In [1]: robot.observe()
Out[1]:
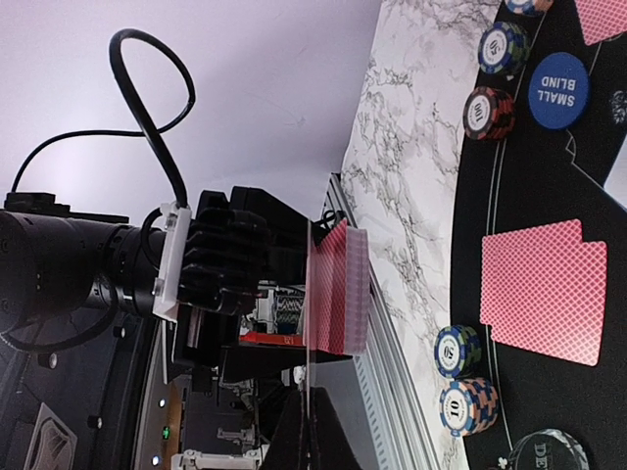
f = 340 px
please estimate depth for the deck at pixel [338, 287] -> 0.161 m.
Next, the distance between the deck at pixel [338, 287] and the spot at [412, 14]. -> 0.364 m.
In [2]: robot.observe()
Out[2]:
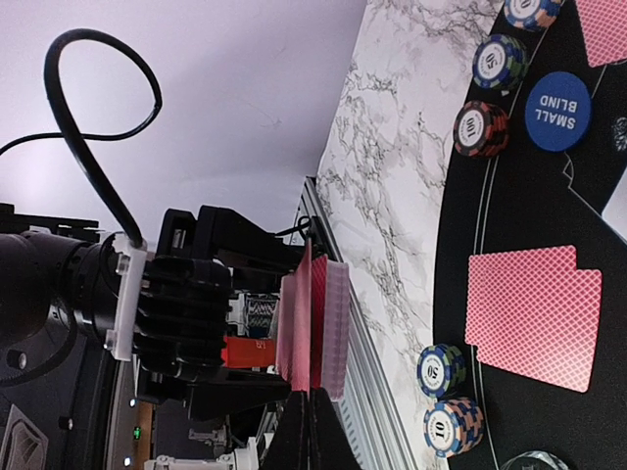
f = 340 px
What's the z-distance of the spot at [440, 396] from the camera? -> 0.207 m.
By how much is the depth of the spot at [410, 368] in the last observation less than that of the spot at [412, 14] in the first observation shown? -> 0.064 m.
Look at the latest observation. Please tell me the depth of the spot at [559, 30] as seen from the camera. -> 0.139 m.
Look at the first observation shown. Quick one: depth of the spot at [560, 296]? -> 0.148 m.
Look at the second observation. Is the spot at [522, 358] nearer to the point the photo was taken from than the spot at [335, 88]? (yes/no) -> Yes.
